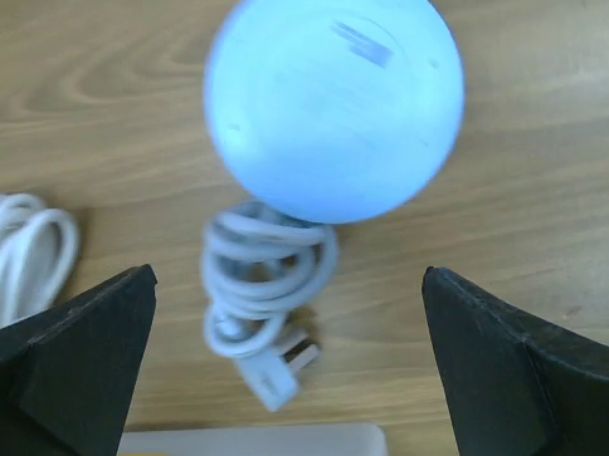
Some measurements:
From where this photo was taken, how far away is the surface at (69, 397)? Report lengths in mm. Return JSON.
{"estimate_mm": 99}
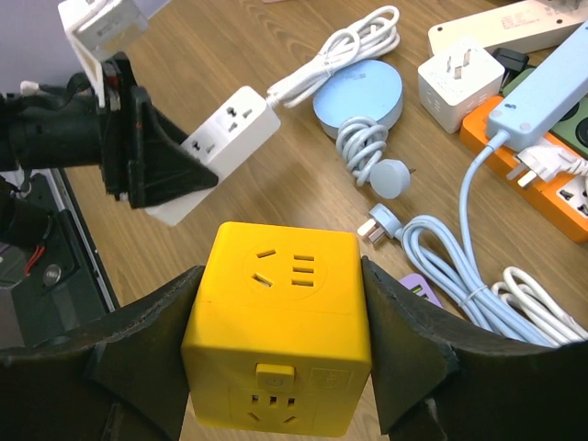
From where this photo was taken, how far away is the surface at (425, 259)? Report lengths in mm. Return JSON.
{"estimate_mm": 334}
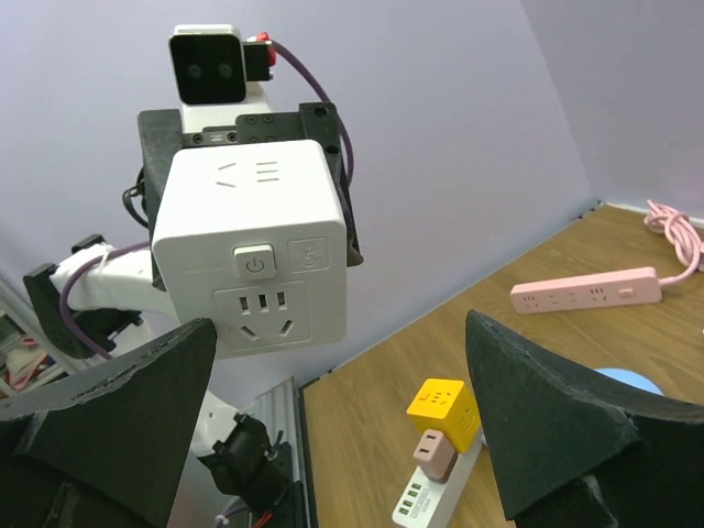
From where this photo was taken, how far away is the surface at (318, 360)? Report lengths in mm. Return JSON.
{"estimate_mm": 919}
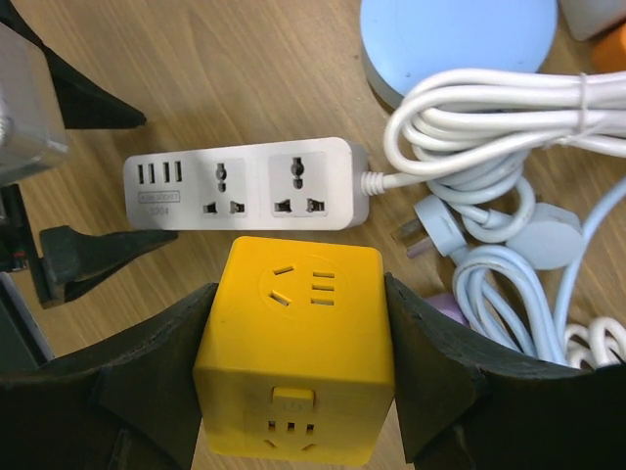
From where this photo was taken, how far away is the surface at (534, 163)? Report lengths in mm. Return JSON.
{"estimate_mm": 234}
